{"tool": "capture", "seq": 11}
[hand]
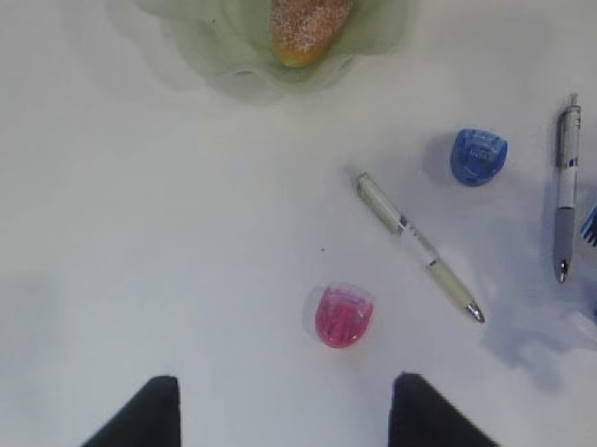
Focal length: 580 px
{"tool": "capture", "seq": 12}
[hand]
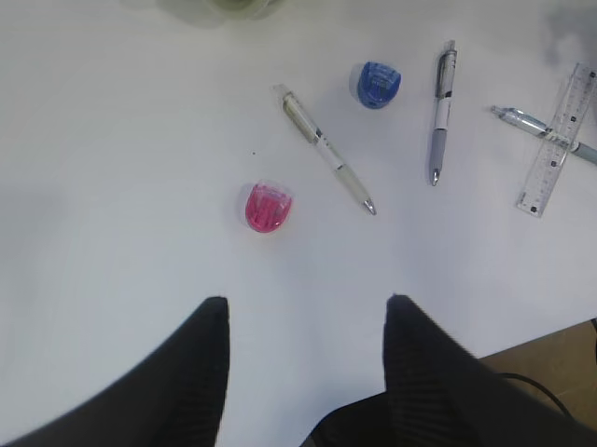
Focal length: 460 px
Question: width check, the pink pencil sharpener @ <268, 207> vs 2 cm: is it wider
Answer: Yes

